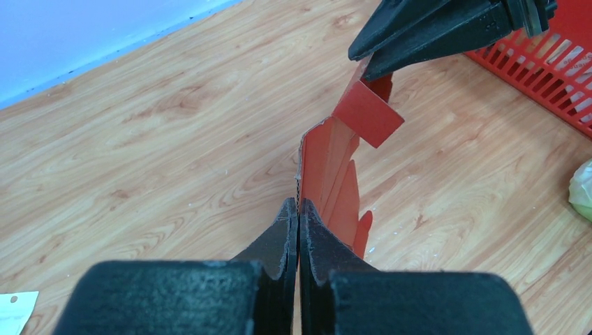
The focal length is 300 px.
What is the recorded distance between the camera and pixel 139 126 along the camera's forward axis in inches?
17.75

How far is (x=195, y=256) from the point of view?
14.68 inches

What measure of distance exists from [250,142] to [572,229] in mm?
442

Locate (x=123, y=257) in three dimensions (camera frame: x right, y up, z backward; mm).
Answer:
(-220, -109, -371)

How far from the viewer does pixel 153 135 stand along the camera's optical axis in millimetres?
445

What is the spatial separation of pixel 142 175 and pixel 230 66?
22.3 centimetres

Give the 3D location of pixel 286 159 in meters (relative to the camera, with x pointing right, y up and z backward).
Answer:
(-0.021, 0.016, -0.428)

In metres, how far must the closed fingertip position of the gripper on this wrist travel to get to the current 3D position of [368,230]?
0.257

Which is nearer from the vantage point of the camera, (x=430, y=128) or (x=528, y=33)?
(x=528, y=33)

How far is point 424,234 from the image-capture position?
384 millimetres

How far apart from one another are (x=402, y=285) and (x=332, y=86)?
47.5 centimetres

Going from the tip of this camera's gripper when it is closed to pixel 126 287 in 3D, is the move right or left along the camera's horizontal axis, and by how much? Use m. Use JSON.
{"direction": "left", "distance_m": 0.017}

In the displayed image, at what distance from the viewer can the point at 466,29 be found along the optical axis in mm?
164

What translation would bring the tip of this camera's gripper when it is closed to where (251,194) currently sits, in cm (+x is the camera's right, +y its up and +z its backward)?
(-6.5, -1.5, -25.8)

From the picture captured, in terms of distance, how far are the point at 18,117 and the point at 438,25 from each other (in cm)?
58.8

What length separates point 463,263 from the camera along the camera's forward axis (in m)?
0.369

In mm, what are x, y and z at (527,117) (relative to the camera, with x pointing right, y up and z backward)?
(347, 81, -458)

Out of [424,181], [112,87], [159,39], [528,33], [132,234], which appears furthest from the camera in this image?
[159,39]

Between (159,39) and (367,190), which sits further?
(159,39)

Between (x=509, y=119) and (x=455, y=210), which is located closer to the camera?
(x=455, y=210)

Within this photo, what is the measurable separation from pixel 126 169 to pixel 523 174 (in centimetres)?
55.8

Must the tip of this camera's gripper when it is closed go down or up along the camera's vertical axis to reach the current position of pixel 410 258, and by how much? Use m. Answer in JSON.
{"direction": "down", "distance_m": 0.092}

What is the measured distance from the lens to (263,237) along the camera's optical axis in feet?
0.318

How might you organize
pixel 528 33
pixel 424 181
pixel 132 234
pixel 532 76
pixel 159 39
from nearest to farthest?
1. pixel 528 33
2. pixel 132 234
3. pixel 424 181
4. pixel 532 76
5. pixel 159 39

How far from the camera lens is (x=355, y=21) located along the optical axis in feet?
1.782

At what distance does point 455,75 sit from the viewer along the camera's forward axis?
491mm

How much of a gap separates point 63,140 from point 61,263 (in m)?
0.183
